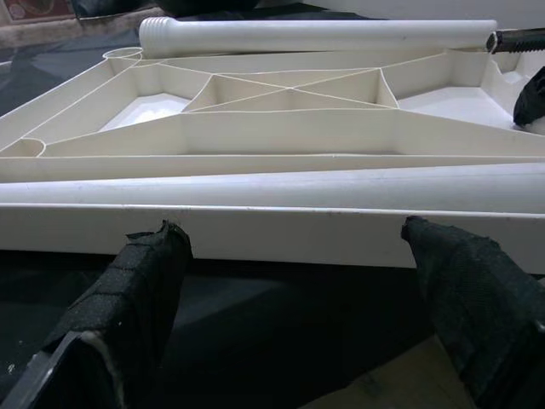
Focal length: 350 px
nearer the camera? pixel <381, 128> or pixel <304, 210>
pixel <304, 210>
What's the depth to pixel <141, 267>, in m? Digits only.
0.073
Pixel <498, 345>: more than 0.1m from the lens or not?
no
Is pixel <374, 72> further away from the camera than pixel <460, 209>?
yes
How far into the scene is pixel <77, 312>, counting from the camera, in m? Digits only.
0.062
